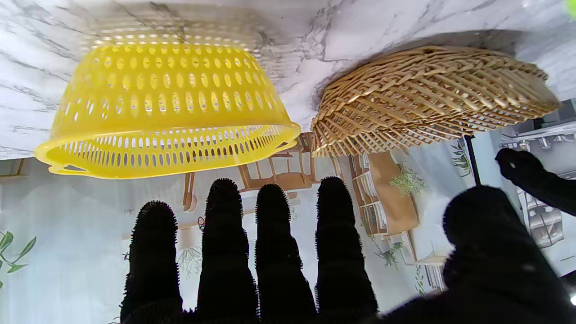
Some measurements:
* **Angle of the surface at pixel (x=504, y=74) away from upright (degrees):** 7 deg
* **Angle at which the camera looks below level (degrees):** 8 deg
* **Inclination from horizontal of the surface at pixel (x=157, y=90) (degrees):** 72 deg
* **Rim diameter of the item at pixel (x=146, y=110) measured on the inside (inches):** 6.4 in
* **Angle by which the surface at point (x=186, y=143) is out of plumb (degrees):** 22 deg
